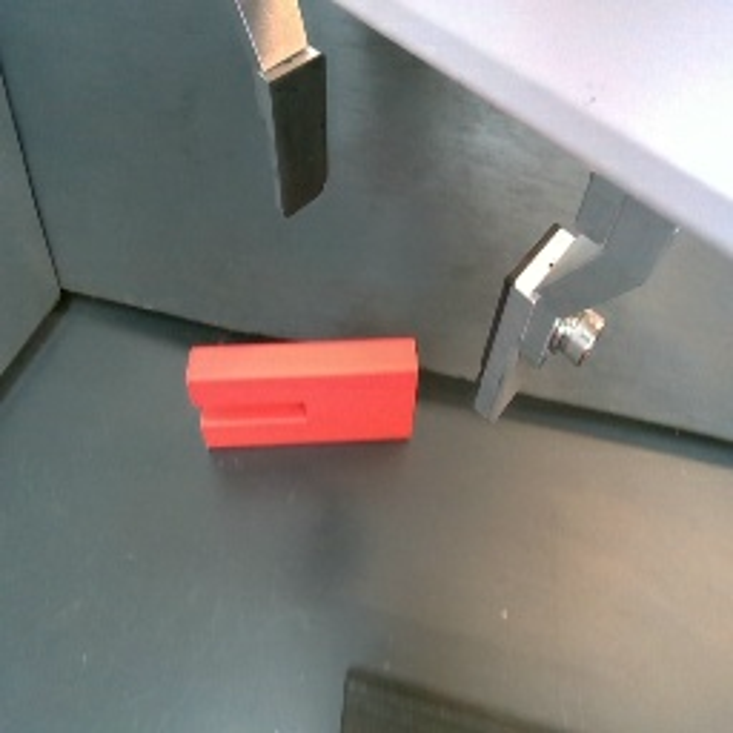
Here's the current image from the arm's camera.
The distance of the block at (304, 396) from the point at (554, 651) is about 13 cm.
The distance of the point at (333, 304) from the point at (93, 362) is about 14 cm.
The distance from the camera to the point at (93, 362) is 25 cm.
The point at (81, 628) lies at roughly 18 cm from the camera.
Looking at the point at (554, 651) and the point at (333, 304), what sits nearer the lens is the point at (554, 651).
